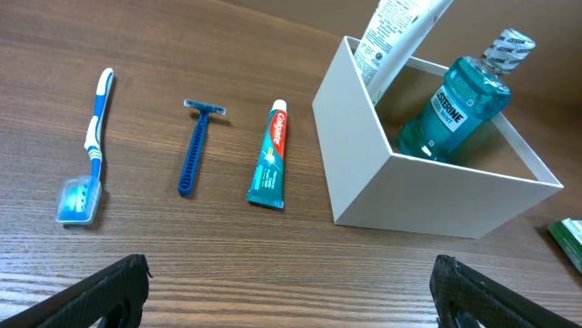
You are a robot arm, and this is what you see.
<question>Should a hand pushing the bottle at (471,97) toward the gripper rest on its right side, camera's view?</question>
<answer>yes</answer>
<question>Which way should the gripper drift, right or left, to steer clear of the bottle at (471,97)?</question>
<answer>left</answer>
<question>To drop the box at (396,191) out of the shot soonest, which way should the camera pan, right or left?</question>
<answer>left</answer>
